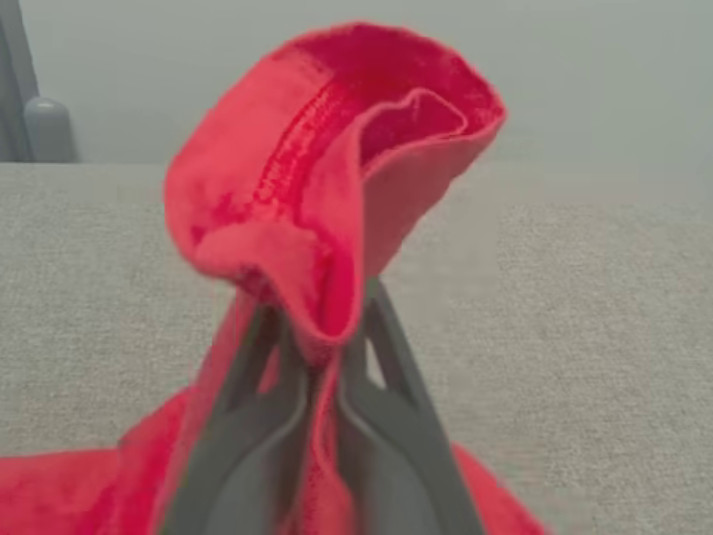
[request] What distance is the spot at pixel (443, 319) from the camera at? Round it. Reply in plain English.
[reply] About 32 cm.
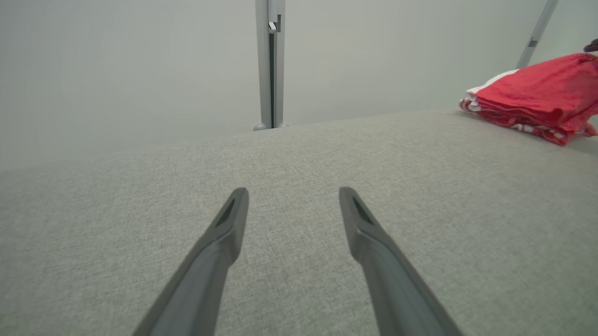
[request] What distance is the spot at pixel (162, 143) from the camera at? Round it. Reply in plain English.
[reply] About 59 cm.
